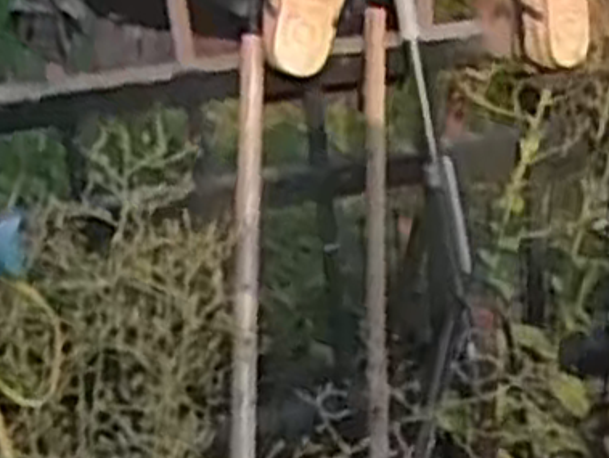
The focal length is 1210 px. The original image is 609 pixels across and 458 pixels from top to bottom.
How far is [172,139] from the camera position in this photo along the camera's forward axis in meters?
1.316

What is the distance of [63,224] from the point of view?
1.344 m

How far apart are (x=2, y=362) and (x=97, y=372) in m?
0.120

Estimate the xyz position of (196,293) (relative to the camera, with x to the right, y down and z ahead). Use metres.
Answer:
(-0.114, 0.069, 1.327)

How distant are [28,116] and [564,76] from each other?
674 mm

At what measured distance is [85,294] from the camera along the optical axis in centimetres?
133.3

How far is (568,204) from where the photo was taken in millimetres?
1725

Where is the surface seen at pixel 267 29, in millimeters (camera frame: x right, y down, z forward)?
(-41, -229, 1408)

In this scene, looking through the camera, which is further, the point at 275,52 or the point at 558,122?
the point at 558,122

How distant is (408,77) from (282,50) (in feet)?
0.605

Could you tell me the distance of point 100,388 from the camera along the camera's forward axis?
139.3 cm

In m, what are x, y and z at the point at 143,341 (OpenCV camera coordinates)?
(-0.173, 0.122, 1.352)

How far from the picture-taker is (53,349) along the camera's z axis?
1279 millimetres

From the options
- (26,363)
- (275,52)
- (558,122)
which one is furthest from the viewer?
(558,122)

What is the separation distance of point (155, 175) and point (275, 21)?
0.228 m

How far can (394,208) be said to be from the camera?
5.152 ft

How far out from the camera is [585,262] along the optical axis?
171.5 centimetres

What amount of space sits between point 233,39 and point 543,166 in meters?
0.488

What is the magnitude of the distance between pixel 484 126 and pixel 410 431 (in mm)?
441

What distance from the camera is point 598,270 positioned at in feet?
5.335

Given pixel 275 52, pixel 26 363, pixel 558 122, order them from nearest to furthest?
pixel 26 363
pixel 275 52
pixel 558 122

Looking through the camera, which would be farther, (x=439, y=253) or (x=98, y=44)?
(x=439, y=253)
